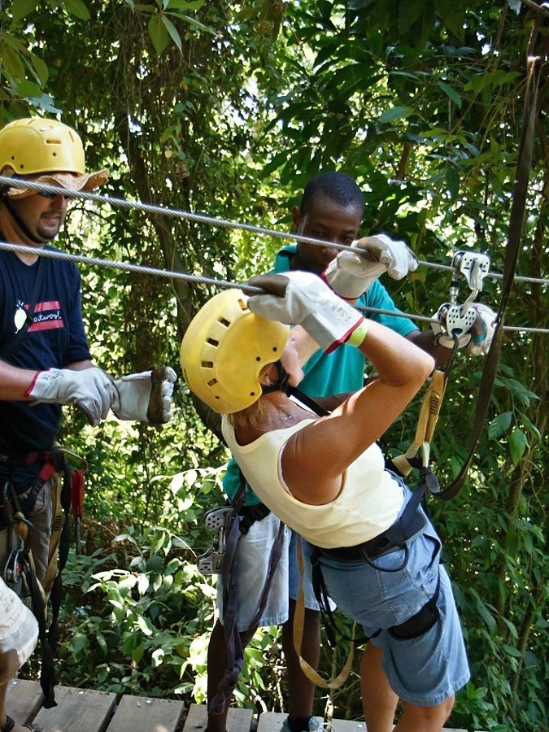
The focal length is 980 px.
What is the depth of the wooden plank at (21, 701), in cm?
304.3
